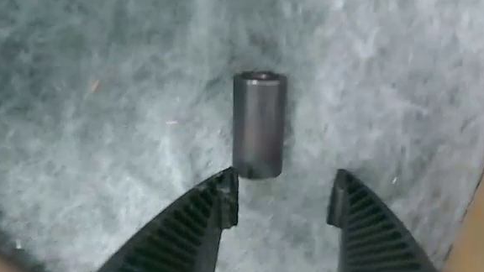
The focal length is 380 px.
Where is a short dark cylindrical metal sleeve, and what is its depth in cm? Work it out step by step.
Position in the image: (260, 124)
Edges: (260, 71), (260, 178)
Size in the image = 178 − 71 = 107 px
Real size ≈ 3.9 cm
Distance from the camera = focal length × real size ÷ size in the image = 380 × 3.9 ÷ 107 = 13.9 cm
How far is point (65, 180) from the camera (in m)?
0.14
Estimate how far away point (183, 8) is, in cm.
13.3
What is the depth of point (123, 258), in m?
0.09
